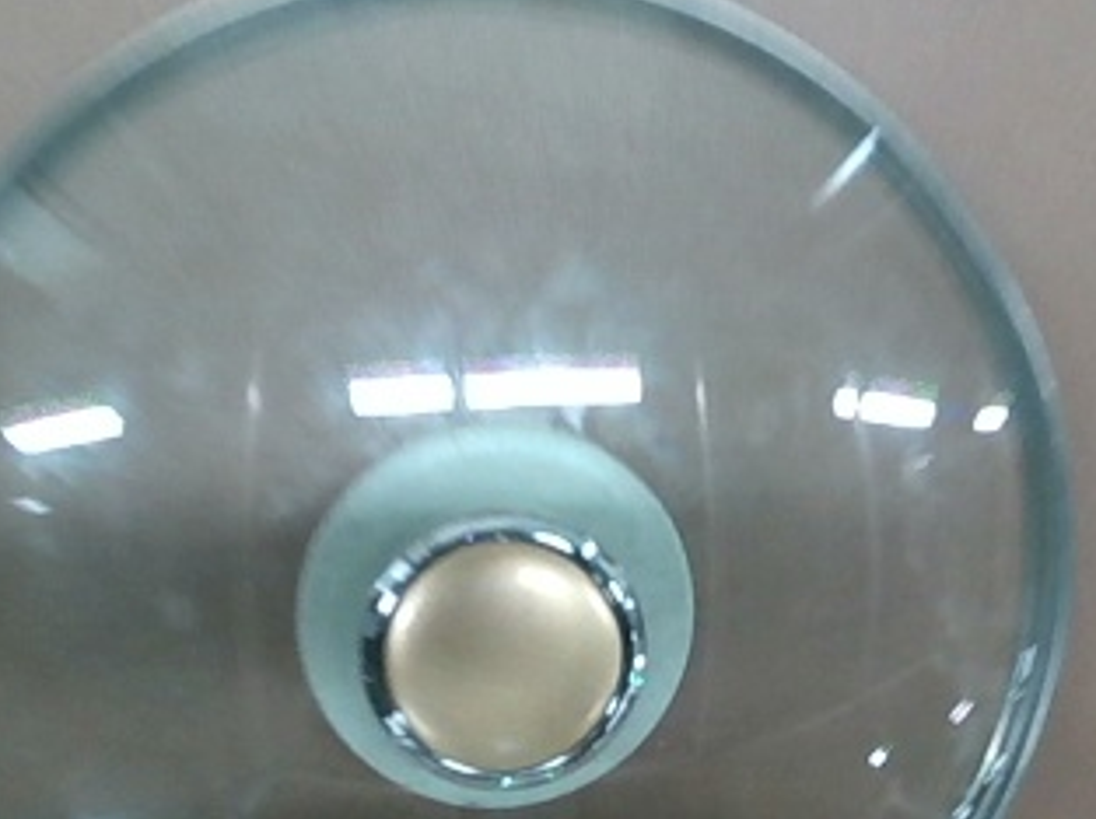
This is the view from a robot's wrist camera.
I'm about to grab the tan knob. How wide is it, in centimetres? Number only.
3.8
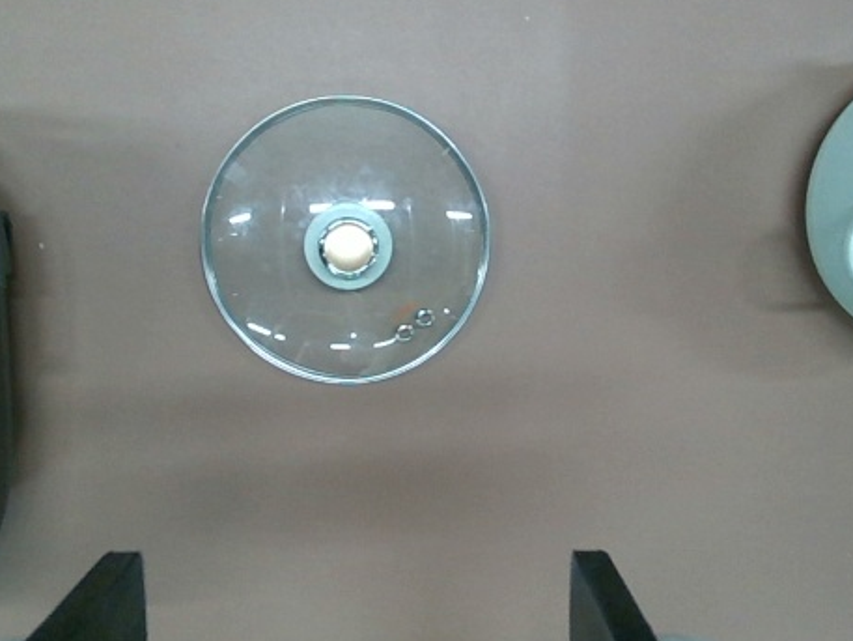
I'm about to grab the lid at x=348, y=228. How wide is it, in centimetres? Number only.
23.9
